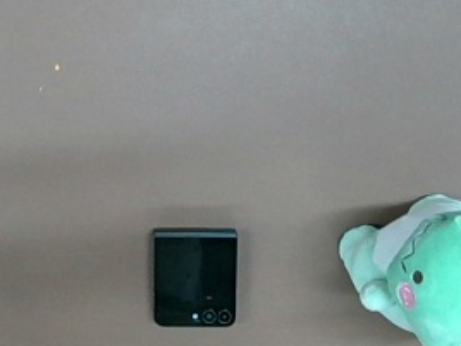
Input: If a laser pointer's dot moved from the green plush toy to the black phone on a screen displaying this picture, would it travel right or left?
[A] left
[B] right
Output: [A] left
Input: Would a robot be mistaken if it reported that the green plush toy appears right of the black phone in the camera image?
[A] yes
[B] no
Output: [B] no
